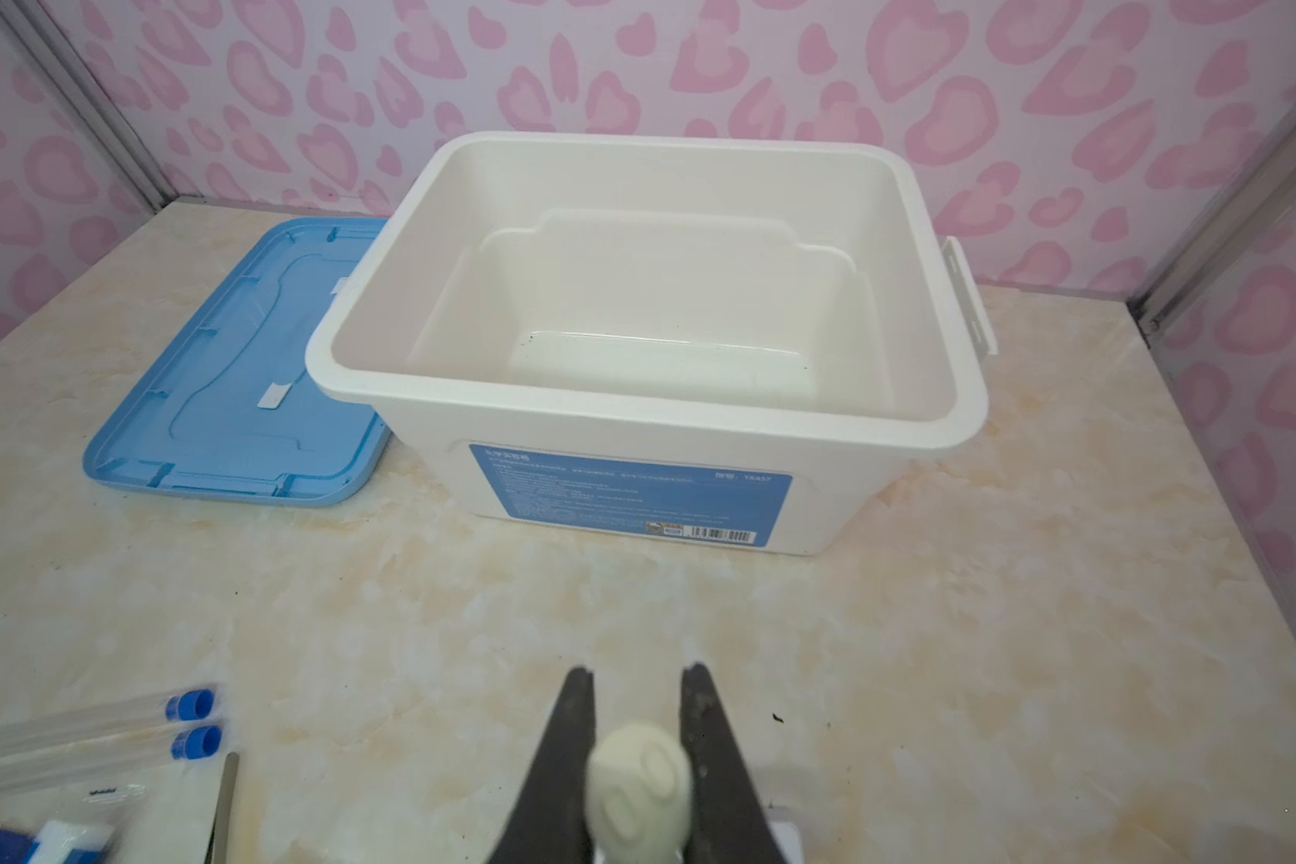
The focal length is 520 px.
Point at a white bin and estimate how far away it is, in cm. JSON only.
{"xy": [664, 337], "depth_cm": 48.5}
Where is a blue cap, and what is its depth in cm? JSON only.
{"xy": [196, 743], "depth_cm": 30.2}
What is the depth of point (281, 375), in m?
0.480
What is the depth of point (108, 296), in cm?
56.4
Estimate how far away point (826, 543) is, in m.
0.339
